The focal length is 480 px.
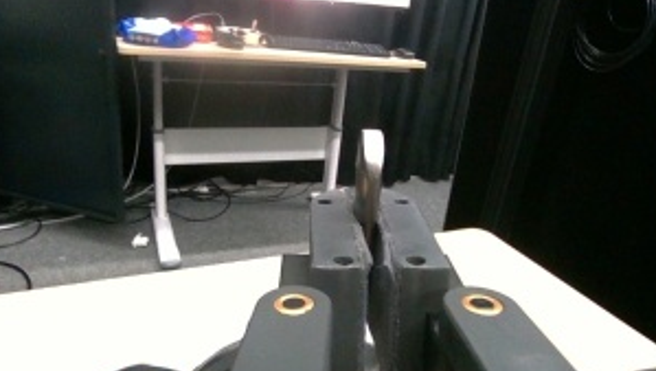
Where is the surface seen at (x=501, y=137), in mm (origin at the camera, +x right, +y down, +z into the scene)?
(540, -149, 1510)

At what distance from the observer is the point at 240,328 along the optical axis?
0.459 m

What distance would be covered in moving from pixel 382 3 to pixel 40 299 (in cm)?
163.0

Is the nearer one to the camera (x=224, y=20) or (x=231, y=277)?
(x=231, y=277)

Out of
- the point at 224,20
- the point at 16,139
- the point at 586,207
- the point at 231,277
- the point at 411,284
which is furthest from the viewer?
the point at 224,20

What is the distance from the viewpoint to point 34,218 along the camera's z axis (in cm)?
178.3

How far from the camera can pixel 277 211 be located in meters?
2.076

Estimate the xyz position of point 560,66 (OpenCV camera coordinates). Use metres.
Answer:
(0.688, -0.350, 1.442)

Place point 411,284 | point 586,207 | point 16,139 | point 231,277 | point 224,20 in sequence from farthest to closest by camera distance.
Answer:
point 224,20
point 16,139
point 586,207
point 231,277
point 411,284

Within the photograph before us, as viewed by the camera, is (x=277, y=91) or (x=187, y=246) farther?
(x=277, y=91)

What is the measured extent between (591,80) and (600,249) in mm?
481

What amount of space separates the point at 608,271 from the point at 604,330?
92.3 centimetres

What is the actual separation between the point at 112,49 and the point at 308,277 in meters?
1.501

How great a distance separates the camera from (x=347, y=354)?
3.21 inches

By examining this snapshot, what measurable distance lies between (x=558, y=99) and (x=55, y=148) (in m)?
1.626

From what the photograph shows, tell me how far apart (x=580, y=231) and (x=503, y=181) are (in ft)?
0.862

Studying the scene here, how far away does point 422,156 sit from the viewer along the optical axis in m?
2.617

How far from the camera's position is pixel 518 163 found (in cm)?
150.2

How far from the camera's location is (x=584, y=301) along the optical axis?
575 mm

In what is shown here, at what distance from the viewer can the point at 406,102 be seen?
2399mm

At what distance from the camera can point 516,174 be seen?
4.967 feet

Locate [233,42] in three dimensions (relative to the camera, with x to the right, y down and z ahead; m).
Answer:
(-0.291, -0.435, 1.466)

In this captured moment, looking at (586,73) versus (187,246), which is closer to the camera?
(586,73)
